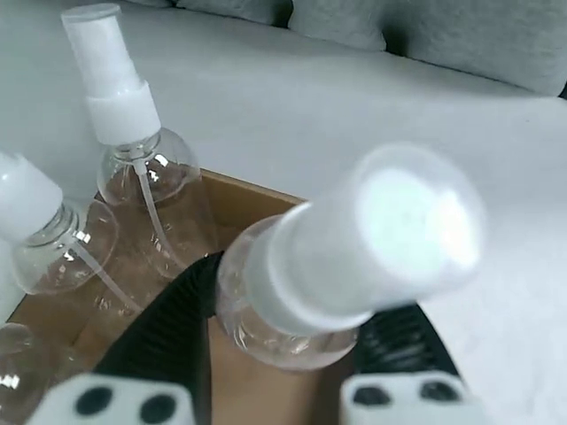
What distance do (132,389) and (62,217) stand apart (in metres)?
0.083

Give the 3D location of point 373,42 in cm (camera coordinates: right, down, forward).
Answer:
(6.4, -13.2, 31.2)

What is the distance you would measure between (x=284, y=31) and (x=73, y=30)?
0.834 ft

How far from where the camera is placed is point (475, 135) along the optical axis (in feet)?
0.989

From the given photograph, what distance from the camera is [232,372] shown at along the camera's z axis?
0.206 meters

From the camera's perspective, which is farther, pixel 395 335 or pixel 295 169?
pixel 295 169

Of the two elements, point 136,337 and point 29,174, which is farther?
point 29,174

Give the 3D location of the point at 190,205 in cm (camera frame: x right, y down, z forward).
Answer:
(-4.8, -0.3, 18.9)

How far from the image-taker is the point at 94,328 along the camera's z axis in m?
0.209

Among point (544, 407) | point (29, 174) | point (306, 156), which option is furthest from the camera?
point (306, 156)

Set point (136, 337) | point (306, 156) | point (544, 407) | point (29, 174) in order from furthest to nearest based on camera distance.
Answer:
point (306, 156) → point (544, 407) → point (29, 174) → point (136, 337)

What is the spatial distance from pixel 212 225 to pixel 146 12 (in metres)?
0.230

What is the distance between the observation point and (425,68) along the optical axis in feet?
1.085

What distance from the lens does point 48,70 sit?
0.314m

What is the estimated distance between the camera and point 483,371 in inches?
8.56

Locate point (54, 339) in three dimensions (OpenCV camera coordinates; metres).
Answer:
(-0.114, 0.061, 0.192)

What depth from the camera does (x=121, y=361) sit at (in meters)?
0.082

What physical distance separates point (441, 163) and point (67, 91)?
0.281 meters

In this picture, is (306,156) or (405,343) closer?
(405,343)

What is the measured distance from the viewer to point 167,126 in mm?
291

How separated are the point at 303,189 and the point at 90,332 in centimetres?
14.9

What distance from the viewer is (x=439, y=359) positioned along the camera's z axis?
0.087 meters

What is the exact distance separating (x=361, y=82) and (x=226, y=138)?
0.392 feet
